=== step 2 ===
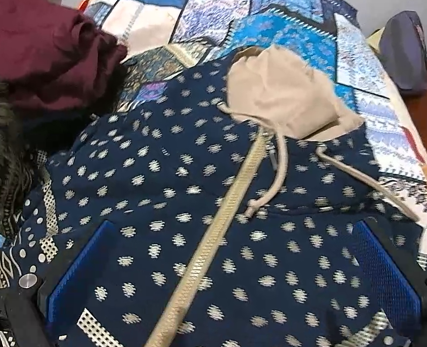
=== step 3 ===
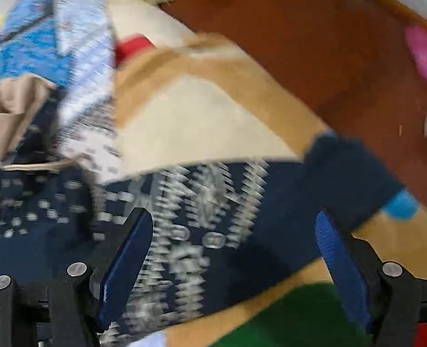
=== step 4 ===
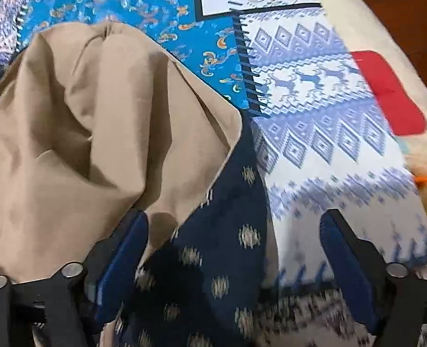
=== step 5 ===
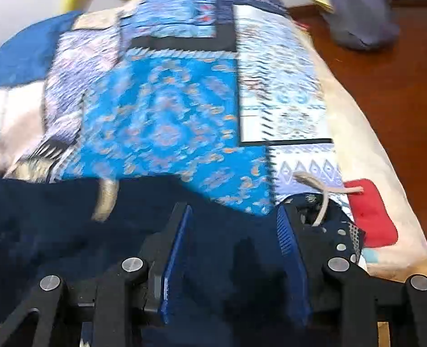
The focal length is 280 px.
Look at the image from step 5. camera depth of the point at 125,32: 44.2 centimetres
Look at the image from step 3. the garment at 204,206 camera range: 20.4 centimetres
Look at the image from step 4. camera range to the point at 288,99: 18.2 centimetres
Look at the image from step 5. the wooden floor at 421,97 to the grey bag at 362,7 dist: 45.9 centimetres
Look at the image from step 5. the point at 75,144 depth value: 33.9 centimetres
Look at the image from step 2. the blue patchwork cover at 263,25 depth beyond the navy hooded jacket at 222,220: 23.4 centimetres
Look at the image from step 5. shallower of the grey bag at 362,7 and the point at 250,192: The point at 250,192
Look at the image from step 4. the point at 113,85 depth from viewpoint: 15.3 centimetres
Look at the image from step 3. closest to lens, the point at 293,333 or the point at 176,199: The point at 293,333
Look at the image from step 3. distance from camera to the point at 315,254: 16.9 centimetres
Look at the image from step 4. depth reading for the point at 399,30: 66.4 centimetres
